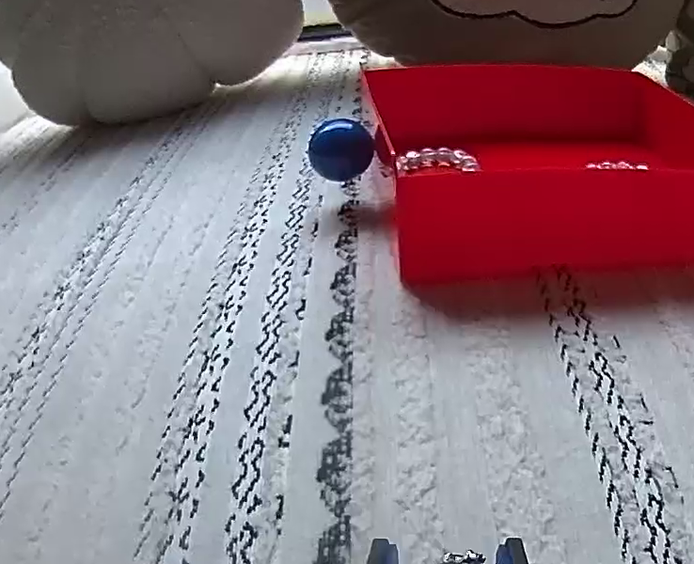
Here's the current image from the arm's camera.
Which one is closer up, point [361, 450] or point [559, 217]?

Point [361, 450].

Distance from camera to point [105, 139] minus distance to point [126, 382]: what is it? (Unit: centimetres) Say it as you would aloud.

Twenty-eight centimetres.

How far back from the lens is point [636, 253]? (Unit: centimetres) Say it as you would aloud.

Twenty-four centimetres.

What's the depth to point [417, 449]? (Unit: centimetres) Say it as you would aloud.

Eighteen centimetres.

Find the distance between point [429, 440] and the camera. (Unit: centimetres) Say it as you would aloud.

Eighteen centimetres.

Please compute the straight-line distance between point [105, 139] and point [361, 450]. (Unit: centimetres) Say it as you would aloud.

Forty-four centimetres.

